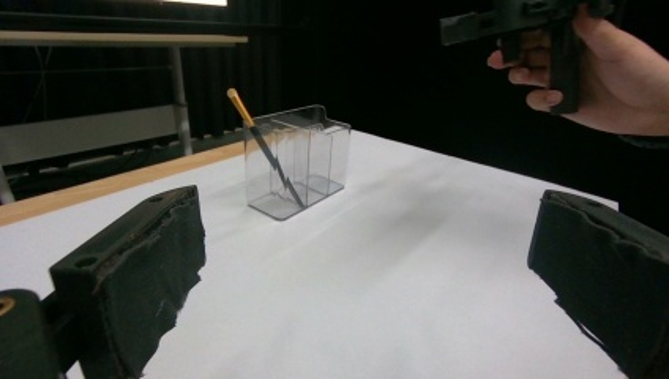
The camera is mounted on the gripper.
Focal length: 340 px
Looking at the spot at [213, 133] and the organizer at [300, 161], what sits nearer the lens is the organizer at [300, 161].
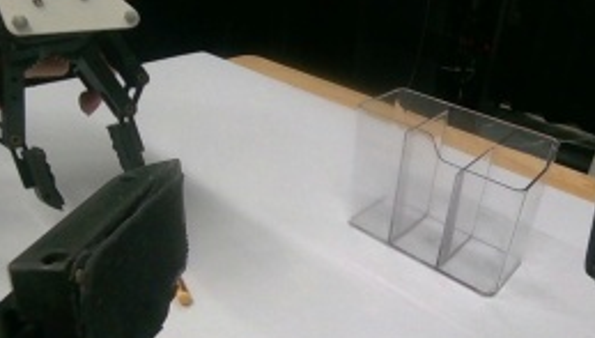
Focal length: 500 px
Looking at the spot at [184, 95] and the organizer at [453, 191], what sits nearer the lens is the organizer at [453, 191].
